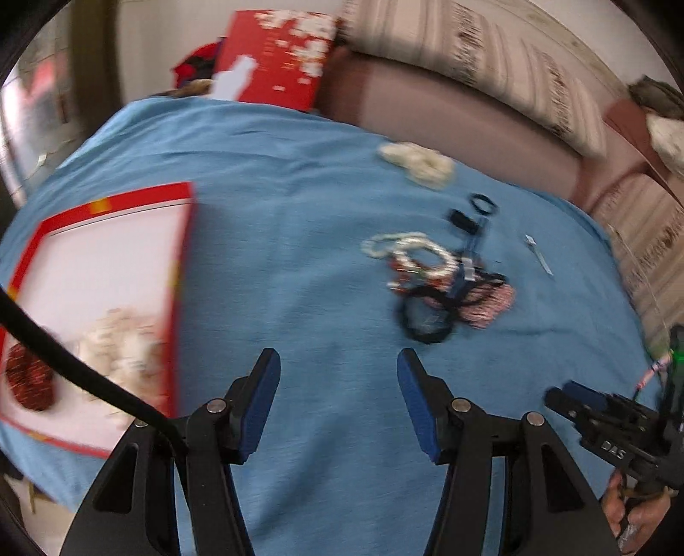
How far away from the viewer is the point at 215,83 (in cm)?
39.1

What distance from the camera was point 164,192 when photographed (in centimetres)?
22.9

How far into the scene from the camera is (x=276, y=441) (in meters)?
0.149

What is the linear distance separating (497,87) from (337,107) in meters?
0.350

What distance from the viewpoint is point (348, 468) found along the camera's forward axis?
0.477 feet

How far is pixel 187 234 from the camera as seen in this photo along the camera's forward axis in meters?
0.218

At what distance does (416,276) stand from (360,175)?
177 millimetres

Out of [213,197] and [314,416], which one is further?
[213,197]

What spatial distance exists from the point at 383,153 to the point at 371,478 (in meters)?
0.414

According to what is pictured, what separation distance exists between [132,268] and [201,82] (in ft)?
1.789

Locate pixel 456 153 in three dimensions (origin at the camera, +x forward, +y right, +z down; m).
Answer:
(0.497, 0.263, -0.299)

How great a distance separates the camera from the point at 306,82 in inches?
15.59

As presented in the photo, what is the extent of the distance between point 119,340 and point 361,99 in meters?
0.568

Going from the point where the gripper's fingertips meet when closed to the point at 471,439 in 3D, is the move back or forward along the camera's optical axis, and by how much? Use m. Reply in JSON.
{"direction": "back", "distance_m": 0.074}

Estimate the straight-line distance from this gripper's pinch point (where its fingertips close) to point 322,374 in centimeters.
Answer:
6.2

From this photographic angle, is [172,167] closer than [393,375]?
No

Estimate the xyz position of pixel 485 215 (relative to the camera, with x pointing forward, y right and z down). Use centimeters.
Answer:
(35.5, 22.7, -11.0)

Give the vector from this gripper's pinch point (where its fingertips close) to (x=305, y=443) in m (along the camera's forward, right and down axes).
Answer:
(0.020, -0.023, 0.069)

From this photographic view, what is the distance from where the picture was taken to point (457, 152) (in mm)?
496

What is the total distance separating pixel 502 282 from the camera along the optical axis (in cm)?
24.5

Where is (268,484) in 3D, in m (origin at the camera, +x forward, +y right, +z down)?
(0.128, -0.046, 0.127)

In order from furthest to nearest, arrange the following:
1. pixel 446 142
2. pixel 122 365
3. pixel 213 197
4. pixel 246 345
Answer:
pixel 446 142 > pixel 213 197 > pixel 246 345 > pixel 122 365

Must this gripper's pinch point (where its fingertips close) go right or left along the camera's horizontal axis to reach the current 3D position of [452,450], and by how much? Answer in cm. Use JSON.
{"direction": "right", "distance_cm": 3.2}

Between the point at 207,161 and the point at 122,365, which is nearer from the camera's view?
the point at 122,365

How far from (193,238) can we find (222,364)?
0.134 m

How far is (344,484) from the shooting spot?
0.138 meters

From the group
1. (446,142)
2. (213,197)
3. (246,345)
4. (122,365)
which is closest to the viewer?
(122,365)
